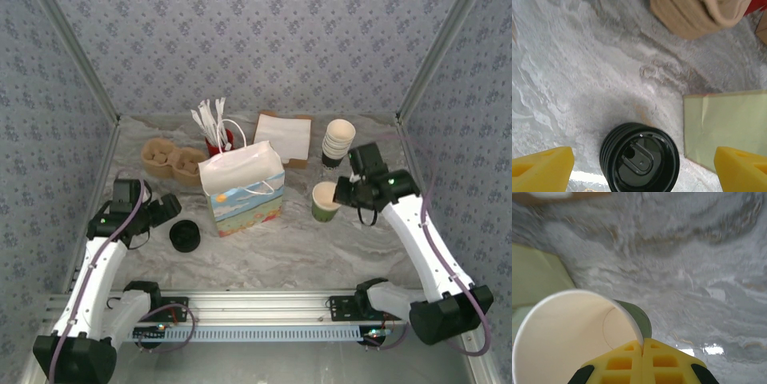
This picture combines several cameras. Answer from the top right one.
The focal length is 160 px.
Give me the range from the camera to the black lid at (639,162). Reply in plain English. Roughly 203 millimeters.
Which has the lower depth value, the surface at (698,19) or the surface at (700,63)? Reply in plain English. The surface at (698,19) sits closer.
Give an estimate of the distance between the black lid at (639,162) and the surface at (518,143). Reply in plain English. It comes to 155 millimeters.
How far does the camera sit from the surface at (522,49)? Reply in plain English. Around 199 millimeters.
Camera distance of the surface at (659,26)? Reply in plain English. 269 millimeters or so.
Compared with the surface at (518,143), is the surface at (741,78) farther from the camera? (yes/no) Yes
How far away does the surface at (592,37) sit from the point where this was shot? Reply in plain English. 230 millimeters, roughly.
